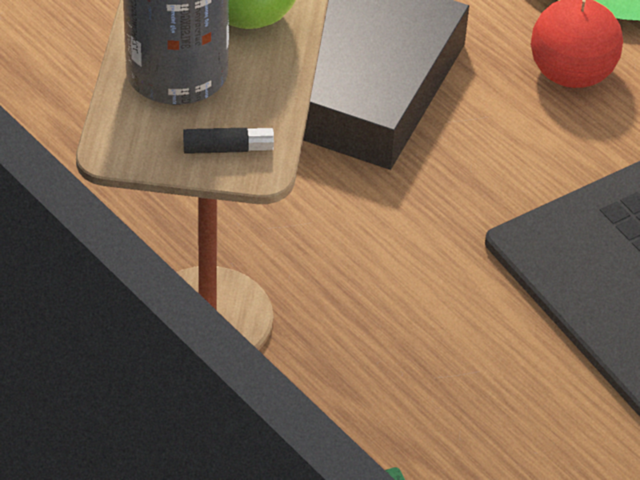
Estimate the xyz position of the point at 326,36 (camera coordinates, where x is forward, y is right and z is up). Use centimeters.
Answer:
(162.1, 0.5, 15.5)

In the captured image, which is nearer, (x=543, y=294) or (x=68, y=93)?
(x=543, y=294)

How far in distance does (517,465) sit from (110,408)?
0.538 metres

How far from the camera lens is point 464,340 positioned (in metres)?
1.479

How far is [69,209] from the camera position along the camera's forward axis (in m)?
0.874

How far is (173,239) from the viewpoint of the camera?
1.532m

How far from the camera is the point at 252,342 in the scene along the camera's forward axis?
1460mm

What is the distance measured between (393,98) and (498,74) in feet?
0.403

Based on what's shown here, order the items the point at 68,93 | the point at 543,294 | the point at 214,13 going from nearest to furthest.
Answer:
the point at 214,13
the point at 543,294
the point at 68,93

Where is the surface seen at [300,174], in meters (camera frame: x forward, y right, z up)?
(1.582, -0.015, 0.049)

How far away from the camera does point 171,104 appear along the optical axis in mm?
1278

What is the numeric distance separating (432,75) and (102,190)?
10.41 inches

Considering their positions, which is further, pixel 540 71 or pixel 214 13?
pixel 540 71

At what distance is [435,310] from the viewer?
1.497 metres

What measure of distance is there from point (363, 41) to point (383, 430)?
1.117 feet

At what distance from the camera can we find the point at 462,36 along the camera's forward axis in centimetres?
166.7

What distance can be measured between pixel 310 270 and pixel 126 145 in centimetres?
29.0

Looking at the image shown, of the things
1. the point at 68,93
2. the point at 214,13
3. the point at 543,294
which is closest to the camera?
the point at 214,13

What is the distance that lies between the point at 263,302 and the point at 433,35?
0.276 m

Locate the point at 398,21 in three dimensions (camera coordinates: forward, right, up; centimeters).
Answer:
(163.6, 6.1, 16.8)

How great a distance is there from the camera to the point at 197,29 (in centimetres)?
123.5

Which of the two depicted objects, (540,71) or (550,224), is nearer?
(550,224)

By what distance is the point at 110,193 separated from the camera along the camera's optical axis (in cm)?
156.1
